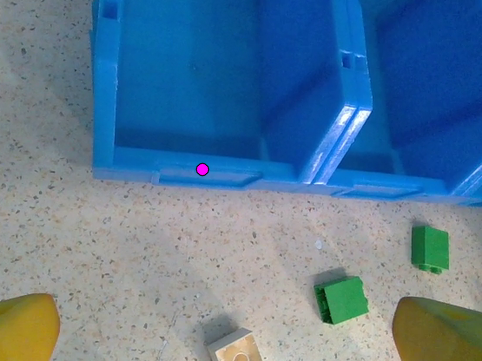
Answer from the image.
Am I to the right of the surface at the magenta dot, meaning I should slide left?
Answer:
Yep.
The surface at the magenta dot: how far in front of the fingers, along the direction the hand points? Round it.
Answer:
For the fingertips to be even with the surface at the magenta dot, the arm must advance 14 centimeters.
